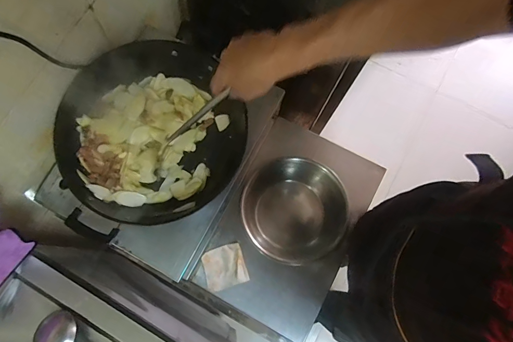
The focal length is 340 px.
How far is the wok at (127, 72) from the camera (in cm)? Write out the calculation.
Edges: (52, 132), (247, 132)
True size ≈ 42.6 cm
Size in pixels = 247 - 52 = 195 px
Depth = focal length · true size / size in pixels = 340 · 42.6 / 195 = 74.3 cm
